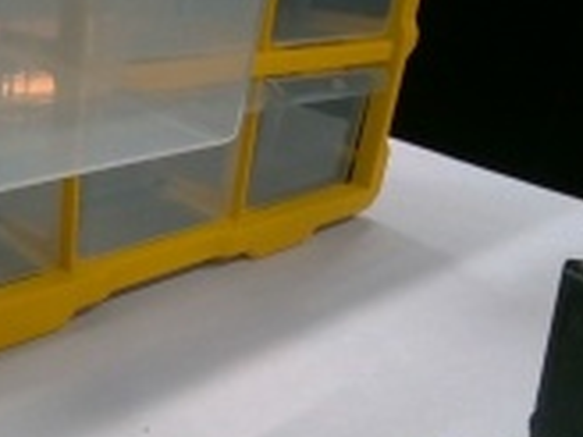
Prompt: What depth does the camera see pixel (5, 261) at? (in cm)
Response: roughly 33.0cm

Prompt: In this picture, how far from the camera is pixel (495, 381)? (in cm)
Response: roughly 38.5cm

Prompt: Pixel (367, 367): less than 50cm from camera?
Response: yep

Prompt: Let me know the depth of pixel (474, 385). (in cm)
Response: roughly 37.7cm

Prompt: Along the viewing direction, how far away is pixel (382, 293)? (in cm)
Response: roughly 45.2cm

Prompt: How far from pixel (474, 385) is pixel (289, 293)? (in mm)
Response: roughly 108mm

